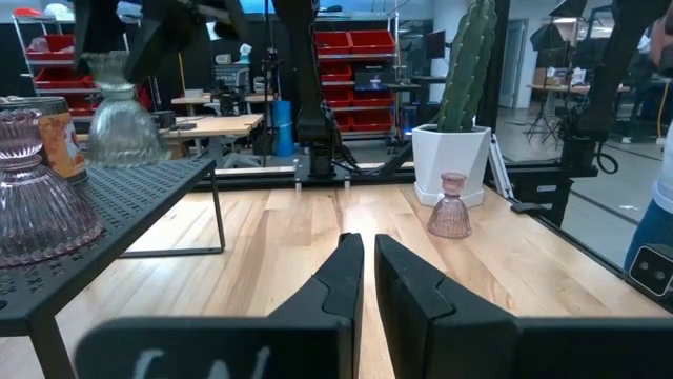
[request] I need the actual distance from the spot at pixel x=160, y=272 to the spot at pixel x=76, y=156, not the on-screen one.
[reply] Approximately 17.4 centimetres
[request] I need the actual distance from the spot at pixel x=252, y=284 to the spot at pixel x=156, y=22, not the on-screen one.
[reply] Approximately 29.4 centimetres
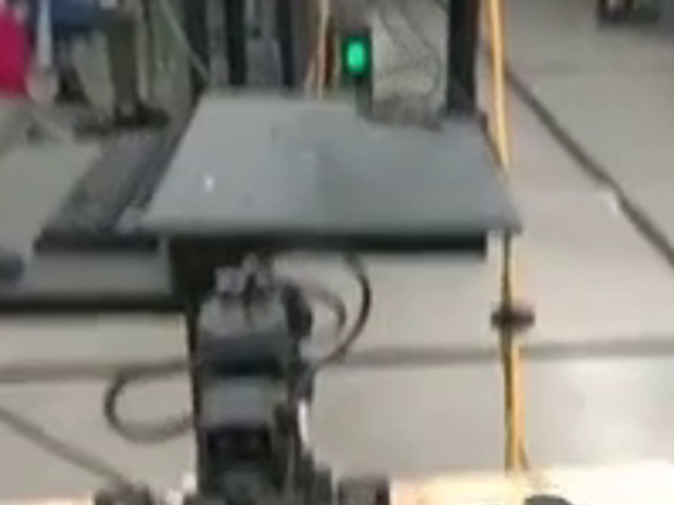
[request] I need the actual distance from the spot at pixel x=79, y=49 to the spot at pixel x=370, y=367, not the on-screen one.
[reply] Approximately 216.9 centimetres
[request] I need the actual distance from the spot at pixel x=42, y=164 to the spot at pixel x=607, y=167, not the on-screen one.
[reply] Approximately 224.2 centimetres
